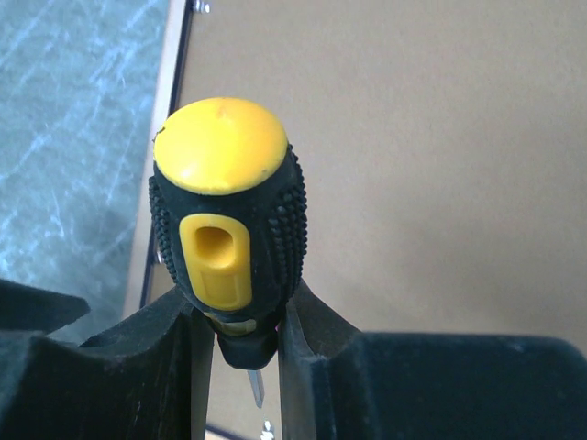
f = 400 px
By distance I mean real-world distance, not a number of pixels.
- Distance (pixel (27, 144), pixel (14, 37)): 11 cm
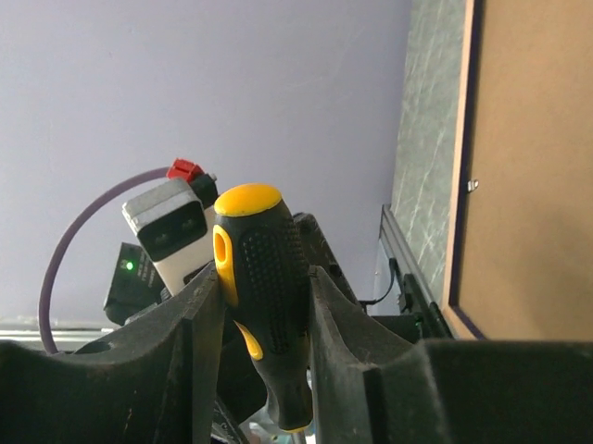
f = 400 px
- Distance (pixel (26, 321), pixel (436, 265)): 87 cm
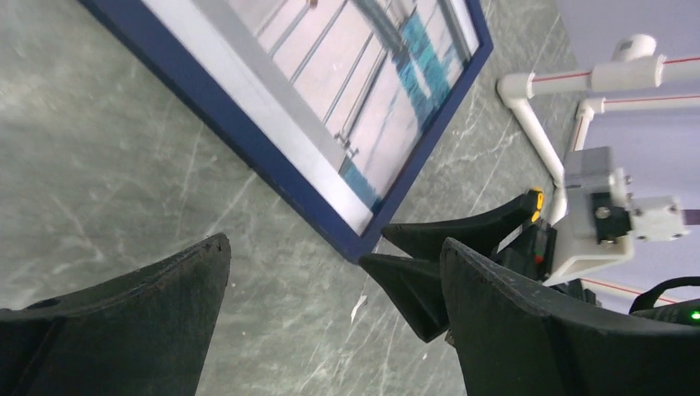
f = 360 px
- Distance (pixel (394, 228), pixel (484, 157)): 29 cm
